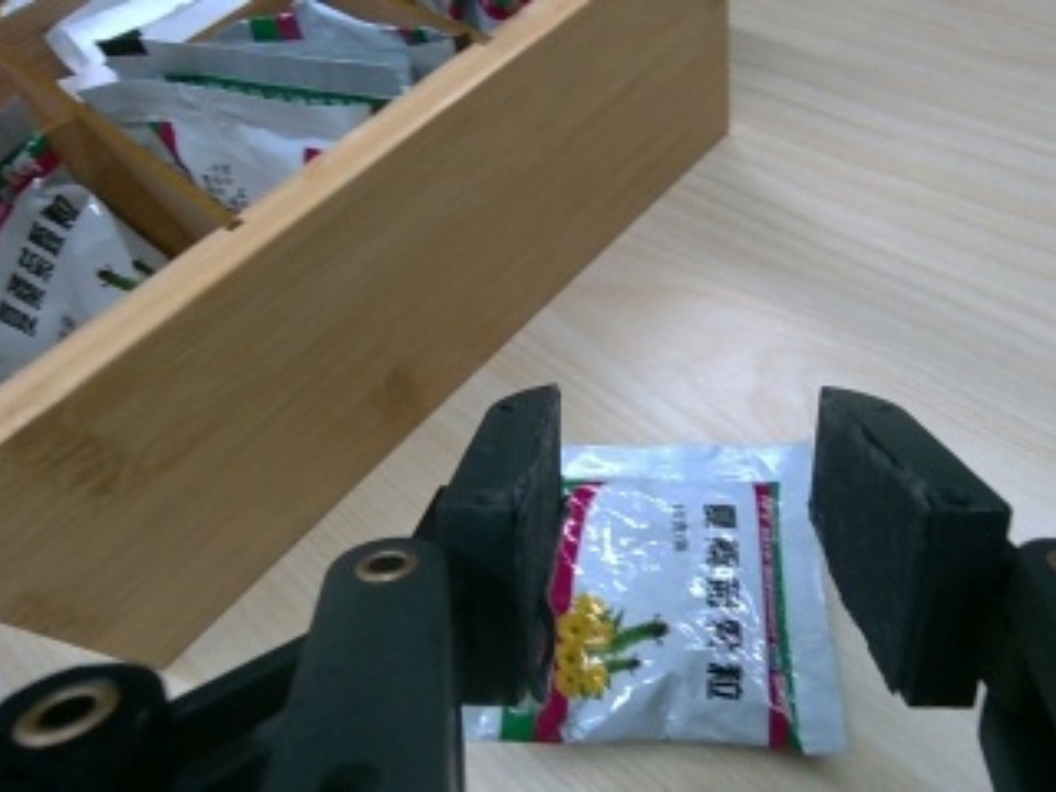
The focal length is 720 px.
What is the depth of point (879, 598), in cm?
8.2
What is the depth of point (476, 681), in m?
0.076
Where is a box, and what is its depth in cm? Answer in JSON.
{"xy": [133, 476], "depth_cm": 13.7}
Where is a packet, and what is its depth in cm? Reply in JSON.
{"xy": [688, 589], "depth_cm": 15.3}
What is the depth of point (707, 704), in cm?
14.3
